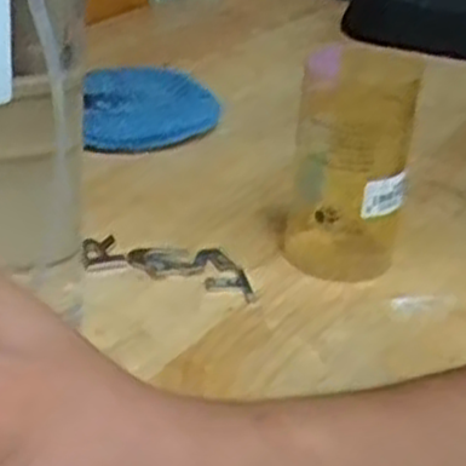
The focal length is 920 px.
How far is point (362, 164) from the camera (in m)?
0.400
